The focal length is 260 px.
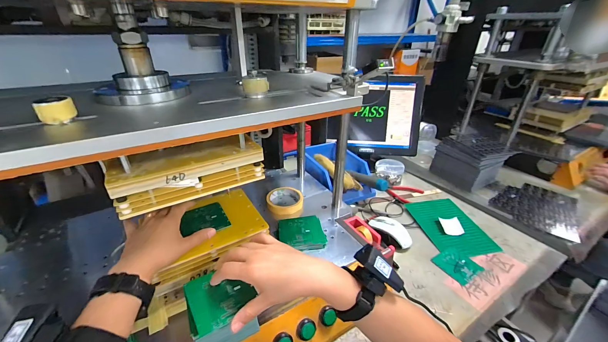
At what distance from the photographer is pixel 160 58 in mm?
1729

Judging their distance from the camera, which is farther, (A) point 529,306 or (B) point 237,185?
(A) point 529,306

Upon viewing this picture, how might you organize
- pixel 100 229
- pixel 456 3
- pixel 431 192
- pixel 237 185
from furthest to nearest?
pixel 456 3 > pixel 431 192 > pixel 100 229 > pixel 237 185

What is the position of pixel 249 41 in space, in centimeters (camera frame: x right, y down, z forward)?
(-14.8, -35.0, 69.5)

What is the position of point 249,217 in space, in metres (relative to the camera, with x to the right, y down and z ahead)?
(-0.100, 0.086, 0.476)

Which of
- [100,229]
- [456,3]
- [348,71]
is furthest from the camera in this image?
[456,3]

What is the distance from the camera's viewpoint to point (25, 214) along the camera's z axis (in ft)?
1.89

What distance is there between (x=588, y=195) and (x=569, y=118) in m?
0.33

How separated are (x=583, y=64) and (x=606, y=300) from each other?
69.4 cm

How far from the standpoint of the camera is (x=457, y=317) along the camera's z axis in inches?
19.17

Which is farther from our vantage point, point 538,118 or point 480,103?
point 480,103

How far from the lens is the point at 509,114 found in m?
1.19

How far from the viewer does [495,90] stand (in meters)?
1.59

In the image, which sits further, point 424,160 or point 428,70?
point 428,70

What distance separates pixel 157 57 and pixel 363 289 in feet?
6.42

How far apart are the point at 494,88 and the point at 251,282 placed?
74.40 inches

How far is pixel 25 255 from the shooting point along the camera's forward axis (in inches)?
20.23

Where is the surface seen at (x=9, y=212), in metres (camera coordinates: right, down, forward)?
(-0.596, 0.084, 0.521)

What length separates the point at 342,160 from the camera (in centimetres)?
59.8

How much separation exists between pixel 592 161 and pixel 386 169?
0.82m

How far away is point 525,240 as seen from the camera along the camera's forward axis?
0.66 metres

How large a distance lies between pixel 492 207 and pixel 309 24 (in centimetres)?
155.0

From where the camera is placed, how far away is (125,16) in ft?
1.19
